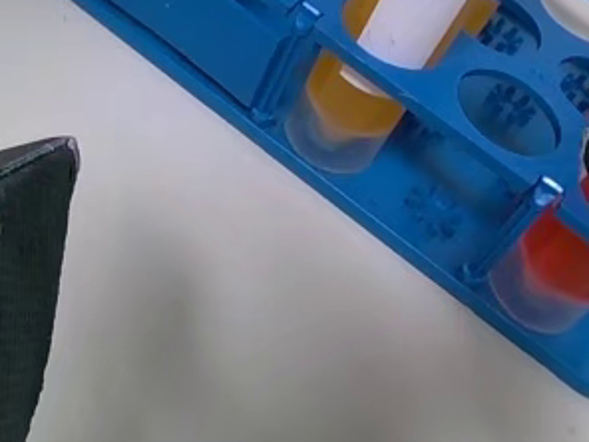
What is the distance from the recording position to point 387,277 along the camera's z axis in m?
0.205

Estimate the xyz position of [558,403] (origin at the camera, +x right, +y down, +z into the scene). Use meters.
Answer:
(0.066, 0.045, 0.202)

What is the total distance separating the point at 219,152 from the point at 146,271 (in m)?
0.044

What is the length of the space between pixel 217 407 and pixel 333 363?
0.031 meters

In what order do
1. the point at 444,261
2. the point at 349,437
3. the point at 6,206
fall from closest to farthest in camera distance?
the point at 6,206 < the point at 349,437 < the point at 444,261

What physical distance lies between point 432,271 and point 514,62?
59mm

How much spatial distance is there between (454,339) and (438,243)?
0.082ft

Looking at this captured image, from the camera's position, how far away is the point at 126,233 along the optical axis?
0.596 feet

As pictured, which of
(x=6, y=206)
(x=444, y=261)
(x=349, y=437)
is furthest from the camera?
(x=444, y=261)

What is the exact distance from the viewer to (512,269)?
0.204m

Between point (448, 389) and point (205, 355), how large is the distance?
60 mm

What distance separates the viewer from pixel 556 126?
0.196 m

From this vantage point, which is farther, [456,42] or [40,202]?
[456,42]

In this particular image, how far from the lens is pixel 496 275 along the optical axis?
0.207 metres

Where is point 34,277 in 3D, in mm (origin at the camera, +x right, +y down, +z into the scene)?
(-29, 6, 87)

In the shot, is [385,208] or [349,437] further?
[385,208]

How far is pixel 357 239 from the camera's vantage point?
0.209m

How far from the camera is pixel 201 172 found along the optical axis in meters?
0.202

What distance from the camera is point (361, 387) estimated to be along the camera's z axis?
0.599 feet

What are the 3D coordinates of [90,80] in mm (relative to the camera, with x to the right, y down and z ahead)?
(-54, -37, 206)

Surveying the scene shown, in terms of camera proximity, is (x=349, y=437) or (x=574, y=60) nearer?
(x=349, y=437)

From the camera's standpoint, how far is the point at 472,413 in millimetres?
190

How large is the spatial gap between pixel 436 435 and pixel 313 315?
38mm
